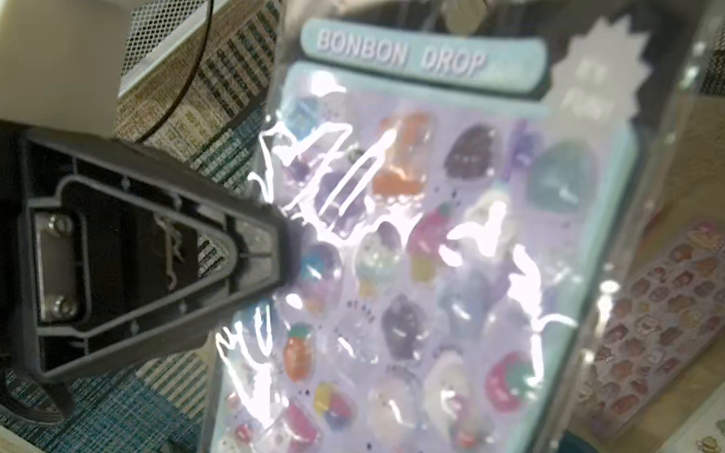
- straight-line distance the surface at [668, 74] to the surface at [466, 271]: 3.9 cm
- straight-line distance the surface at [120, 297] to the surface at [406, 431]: 9.7 cm
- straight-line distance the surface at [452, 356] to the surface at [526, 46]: 5.0 cm
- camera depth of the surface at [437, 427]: 9.8 cm
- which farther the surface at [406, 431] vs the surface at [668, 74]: The surface at [406, 431]
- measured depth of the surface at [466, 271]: 9.7 cm
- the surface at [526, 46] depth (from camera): 9.4 cm
